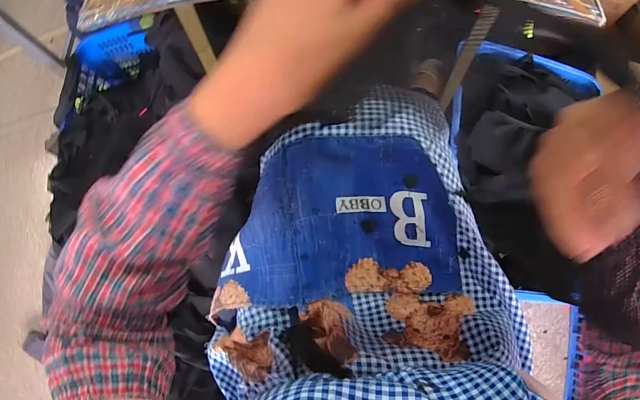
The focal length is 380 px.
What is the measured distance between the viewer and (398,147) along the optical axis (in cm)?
41.7

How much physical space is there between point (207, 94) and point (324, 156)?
23.4 centimetres

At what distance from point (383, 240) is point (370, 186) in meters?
0.064

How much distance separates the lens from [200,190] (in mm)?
202

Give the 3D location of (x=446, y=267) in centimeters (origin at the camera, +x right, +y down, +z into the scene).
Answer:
(14.2, 7.5, 40.9)

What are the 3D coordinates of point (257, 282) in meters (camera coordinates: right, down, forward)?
(-0.073, 0.093, 0.428)

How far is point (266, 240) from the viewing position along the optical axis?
0.417m

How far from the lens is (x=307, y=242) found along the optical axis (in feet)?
1.333

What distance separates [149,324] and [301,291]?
0.592 ft

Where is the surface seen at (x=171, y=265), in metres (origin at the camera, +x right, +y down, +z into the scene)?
(-0.095, 0.039, 0.228)

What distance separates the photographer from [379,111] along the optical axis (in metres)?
0.431

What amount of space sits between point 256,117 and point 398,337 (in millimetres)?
274

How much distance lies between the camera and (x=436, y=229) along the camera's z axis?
415 millimetres

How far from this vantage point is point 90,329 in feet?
0.704

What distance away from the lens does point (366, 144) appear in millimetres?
415

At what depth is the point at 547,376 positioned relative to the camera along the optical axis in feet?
3.095
